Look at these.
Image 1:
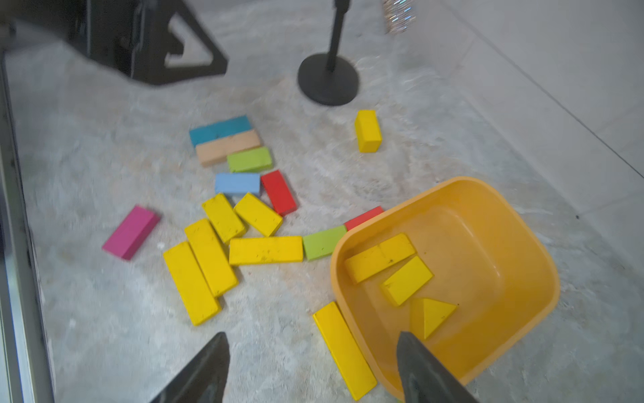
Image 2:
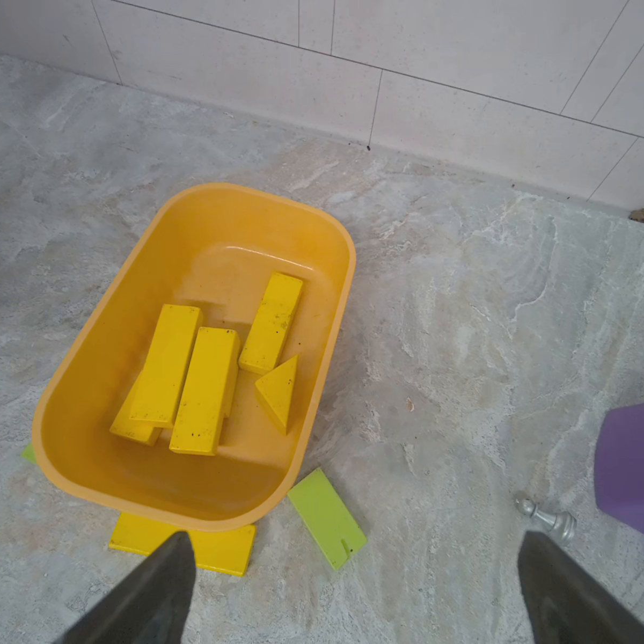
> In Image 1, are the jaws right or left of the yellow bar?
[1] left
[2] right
2
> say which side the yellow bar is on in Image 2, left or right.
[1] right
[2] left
2
